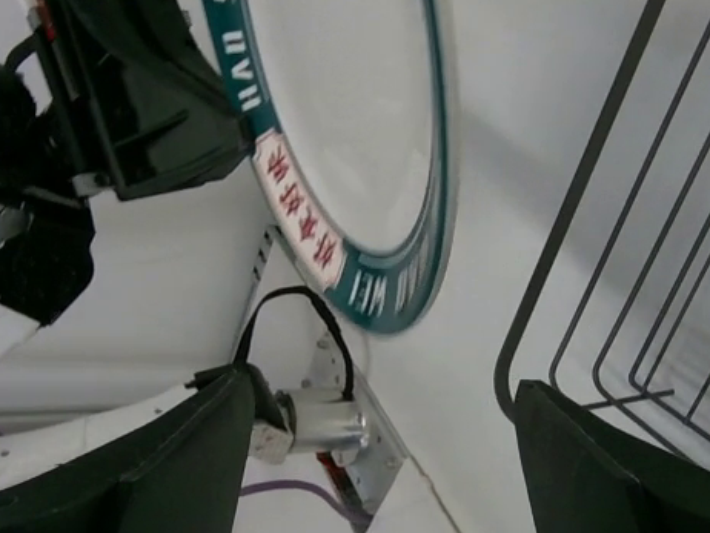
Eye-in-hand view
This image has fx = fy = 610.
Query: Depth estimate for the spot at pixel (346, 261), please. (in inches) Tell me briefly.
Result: I'd estimate 9 inches.
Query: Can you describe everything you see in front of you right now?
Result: A white plate with a teal rim, marked with white lettering and a pale panel of red characters, is held up by a black gripper on the left. To the right is a dark wire rack on a white surface, and below is a metal cylindrical part with black and purple cables. Two dark fingers, probably those of my own gripper, show at the bottom corners.
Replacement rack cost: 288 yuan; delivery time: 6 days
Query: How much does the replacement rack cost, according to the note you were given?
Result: The replacement rack costs 288 yuan.
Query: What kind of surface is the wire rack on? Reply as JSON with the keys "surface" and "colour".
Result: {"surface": "plain, smooth surface", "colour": "white"}
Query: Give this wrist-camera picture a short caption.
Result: Gripper holding a teal-rimmed plate near a wire rack
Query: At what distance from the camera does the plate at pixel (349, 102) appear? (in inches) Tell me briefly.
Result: The plate at pixel (349, 102) sits about 8 inches away.
